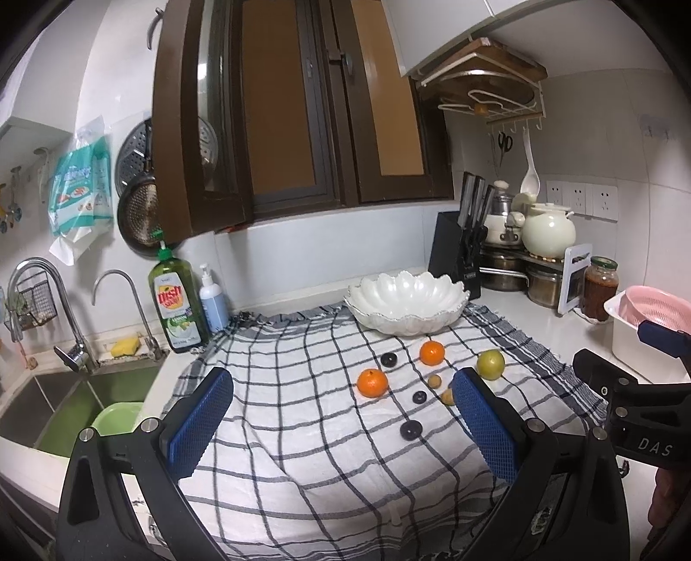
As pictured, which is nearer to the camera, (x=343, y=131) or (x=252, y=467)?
(x=252, y=467)

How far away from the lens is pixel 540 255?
51.8 cm

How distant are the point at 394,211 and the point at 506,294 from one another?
16.01 inches

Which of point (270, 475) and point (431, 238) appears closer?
point (270, 475)

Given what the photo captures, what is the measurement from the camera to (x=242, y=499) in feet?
0.715

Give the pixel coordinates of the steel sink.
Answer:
[65, 406]

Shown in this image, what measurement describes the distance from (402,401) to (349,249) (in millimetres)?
466

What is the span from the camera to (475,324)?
535 mm

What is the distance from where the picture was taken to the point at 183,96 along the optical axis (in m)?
0.276

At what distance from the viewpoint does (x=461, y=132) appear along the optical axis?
697mm

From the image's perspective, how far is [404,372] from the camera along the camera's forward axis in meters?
0.426

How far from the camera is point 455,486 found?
0.696 ft

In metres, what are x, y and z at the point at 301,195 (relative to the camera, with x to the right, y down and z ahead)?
(-0.127, -0.305, 0.785)

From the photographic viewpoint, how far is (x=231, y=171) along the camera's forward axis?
1.797ft

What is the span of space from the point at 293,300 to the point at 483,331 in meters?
0.481

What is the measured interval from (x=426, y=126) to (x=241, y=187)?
0.632 m

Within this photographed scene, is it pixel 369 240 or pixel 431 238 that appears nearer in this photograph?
pixel 369 240

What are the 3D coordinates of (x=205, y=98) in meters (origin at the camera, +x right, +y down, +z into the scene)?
(-0.349, -0.495, 0.472)
